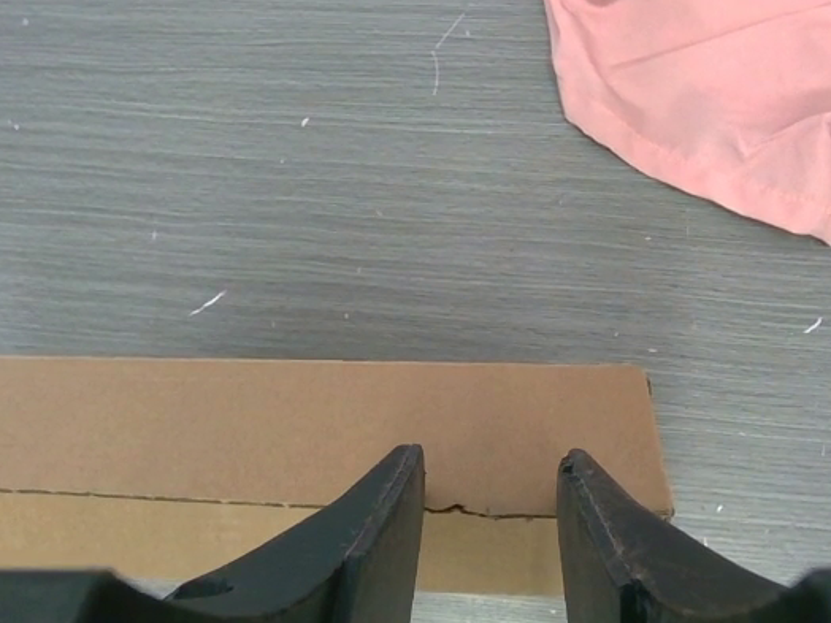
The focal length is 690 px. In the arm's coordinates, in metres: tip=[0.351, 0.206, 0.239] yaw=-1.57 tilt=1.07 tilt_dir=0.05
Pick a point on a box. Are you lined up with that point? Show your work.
Box: at (130, 466)
Spot straight below the gripper: (495, 471)
Offset right in the picture ≈ -0.097 m
Offset up in the picture ≈ 0.002 m
Picture right, in the arm's axes = (cos(yaw), sin(yaw)) = (cos(-1.57), sin(-1.57)) = (0.001, -1.000)
Picture up, in the arm's axes = (-sin(yaw), cos(yaw)) = (1.000, 0.001)
Move = offset right × picture right + offset up × picture up = -0.097 × (0.001, -1.000) + 0.002 × (1.000, 0.001) = (0.002, 0.097) m
New position = tip + move = (0.351, 0.206) + (0.002, 0.097) = (0.353, 0.303) m
Distance to move = √(0.002² + 0.097²) = 0.097 m
Lined up (within 0.02 m)? 0.097 ≥ 0.02, so no
